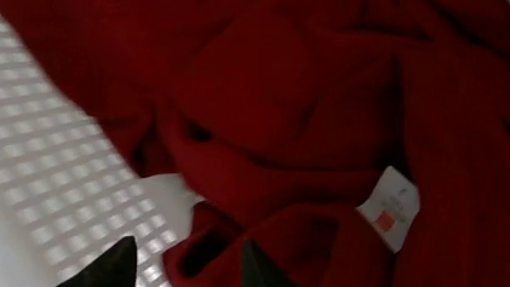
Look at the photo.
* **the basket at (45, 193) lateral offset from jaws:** 6.6cm left
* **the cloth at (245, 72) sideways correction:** 2.3cm right
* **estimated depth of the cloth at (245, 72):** 21.0cm
